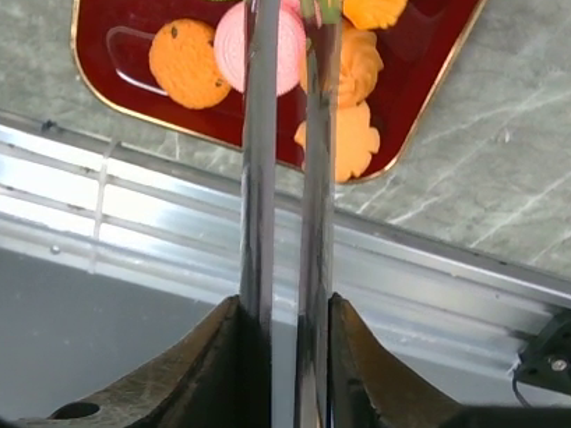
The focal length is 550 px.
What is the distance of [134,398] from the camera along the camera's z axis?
0.267ft

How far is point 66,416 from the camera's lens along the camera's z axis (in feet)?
0.24

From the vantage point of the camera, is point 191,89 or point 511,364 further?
point 511,364

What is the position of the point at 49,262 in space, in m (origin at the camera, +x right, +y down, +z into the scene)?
(-0.153, 0.032, 0.359)

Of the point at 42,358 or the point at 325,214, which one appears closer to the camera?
the point at 325,214

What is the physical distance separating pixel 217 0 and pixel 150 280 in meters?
0.19

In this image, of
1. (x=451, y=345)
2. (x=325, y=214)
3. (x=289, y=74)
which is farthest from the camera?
(x=451, y=345)

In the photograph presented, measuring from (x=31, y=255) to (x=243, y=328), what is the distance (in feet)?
0.91

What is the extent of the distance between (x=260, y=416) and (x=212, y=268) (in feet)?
0.79

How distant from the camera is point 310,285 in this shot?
0.422ft

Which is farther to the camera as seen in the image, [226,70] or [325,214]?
[226,70]

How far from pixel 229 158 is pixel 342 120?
7.2 cm

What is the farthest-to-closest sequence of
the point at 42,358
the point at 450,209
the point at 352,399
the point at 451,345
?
the point at 42,358 → the point at 451,345 → the point at 450,209 → the point at 352,399

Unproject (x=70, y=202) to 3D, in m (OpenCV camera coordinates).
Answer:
(-0.129, -0.006, 0.333)

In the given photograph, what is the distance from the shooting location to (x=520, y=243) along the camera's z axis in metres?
0.33

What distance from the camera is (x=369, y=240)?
1.099 feet

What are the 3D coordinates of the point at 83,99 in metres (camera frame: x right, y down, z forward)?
(-0.107, -0.060, 0.297)

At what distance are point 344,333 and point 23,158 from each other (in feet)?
0.88

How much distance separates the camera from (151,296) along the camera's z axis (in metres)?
0.37

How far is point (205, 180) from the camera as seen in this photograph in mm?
320

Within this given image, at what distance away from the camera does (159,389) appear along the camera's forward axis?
85mm

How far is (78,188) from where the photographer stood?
0.33 metres
